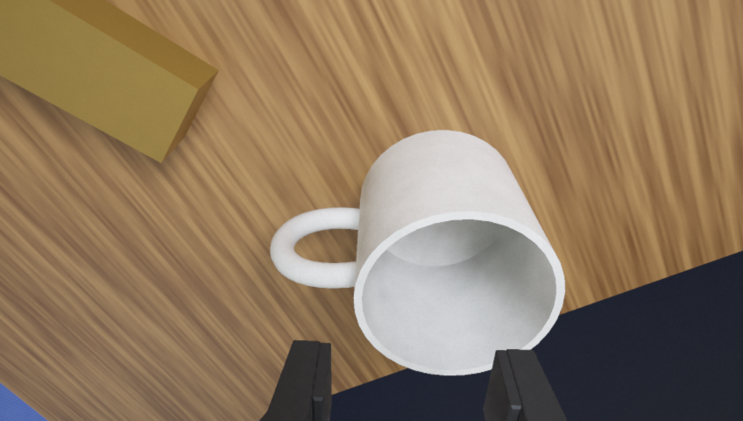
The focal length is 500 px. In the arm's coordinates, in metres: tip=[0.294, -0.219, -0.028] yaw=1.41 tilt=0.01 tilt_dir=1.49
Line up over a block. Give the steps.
Block: at (104, 69)
Spot straight below the gripper: (400, 234)
Offset right in the picture ≈ -0.114 m
Offset up in the picture ≈ 0.040 m
Picture right, in the arm's axes = (cos(yaw), sin(yaw)) = (cos(1.41), sin(1.41)) = (0.160, 0.987)
Picture up, in the arm's axes = (-sin(yaw), cos(yaw)) = (-0.987, 0.160)
Move = offset right × picture right + offset up × picture up = -0.114 × (0.160, 0.987) + 0.040 × (-0.987, 0.160) = (-0.058, -0.106) m
Target = tip + move = (0.294, -0.219) + (-0.058, -0.106) = (0.236, -0.325) m
Distance to move = √((-0.058)² + (-0.106)²) = 0.121 m
Lined up already (within 0.02 m)? 0.121 ≥ 0.02, so no
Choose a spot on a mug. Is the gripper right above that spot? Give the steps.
Mug: at (440, 267)
Spot straight below the gripper: (400, 234)
Offset right in the picture ≈ 0.028 m
Offset up in the picture ≈ -0.064 m
Picture right, in the arm's axes = (cos(yaw), sin(yaw)) = (cos(1.41), sin(1.41)) = (0.160, 0.987)
Picture up, in the arm's axes = (-sin(yaw), cos(yaw)) = (-0.987, 0.160)
Move = offset right × picture right + offset up × picture up = 0.028 × (0.160, 0.987) + (-0.064) × (-0.987, 0.160) = (0.068, 0.017) m
Target = tip + move = (0.294, -0.219) + (0.068, 0.017) = (0.362, -0.202) m
Distance to move = √(0.068² + 0.017²) = 0.070 m
Lined up (within 0.02 m)? 0.070 ≥ 0.02, so no
